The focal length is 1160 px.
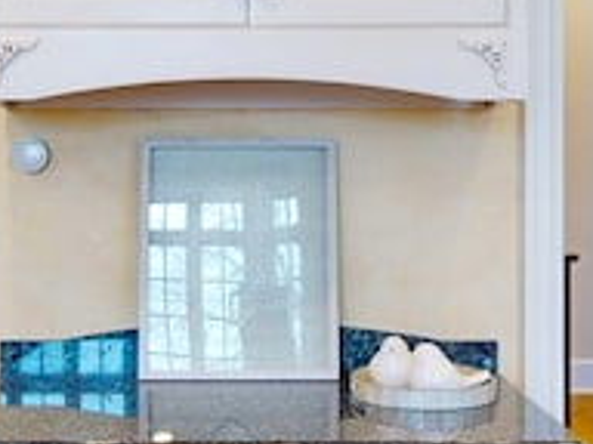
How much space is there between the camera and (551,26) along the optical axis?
267 centimetres

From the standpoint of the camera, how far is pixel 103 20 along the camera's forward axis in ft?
7.77

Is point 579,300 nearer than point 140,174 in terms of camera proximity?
No

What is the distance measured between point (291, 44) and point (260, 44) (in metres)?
0.06

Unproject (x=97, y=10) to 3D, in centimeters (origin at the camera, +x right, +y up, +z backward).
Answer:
(-41, 44, -237)

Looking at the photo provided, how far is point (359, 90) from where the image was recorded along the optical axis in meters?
2.58

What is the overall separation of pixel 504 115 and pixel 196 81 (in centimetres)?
75

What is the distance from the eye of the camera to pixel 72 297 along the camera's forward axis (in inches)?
106

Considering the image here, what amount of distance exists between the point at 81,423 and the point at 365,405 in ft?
1.90

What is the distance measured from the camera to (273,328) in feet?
8.72

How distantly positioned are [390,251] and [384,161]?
21 centimetres

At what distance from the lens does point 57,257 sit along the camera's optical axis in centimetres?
269

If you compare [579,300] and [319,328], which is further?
[579,300]

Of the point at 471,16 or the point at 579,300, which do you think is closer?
the point at 471,16

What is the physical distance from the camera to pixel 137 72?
2.37 meters

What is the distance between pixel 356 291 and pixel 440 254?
212mm

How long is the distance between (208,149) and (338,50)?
454 mm

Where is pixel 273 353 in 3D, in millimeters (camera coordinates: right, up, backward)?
(-54, -296, -2651)

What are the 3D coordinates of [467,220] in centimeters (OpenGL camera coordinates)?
(40, 1, -272)

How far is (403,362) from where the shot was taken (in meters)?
2.44

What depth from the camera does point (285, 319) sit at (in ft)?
8.74
